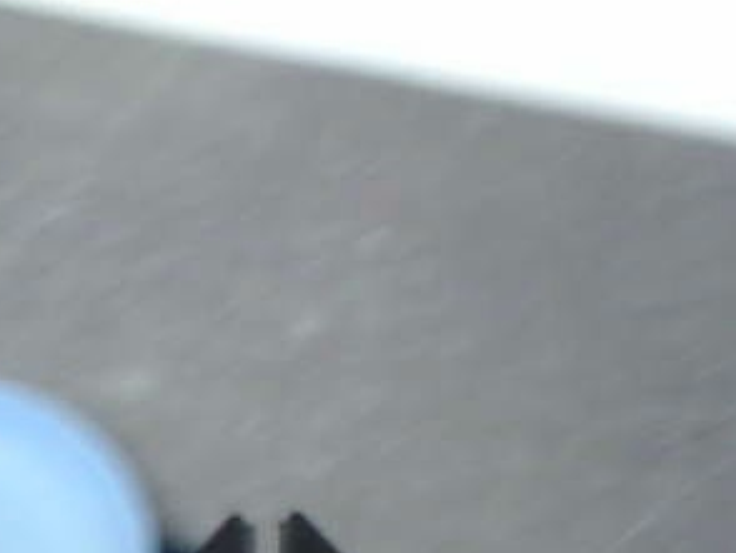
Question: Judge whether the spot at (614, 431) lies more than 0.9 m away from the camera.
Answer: No.

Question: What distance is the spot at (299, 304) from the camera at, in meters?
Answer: 0.564

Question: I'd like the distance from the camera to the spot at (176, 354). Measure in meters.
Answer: 0.520

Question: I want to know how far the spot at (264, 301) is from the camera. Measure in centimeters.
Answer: 56.2

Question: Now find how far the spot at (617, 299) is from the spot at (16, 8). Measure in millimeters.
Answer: 464

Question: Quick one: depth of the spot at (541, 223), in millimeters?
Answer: 655

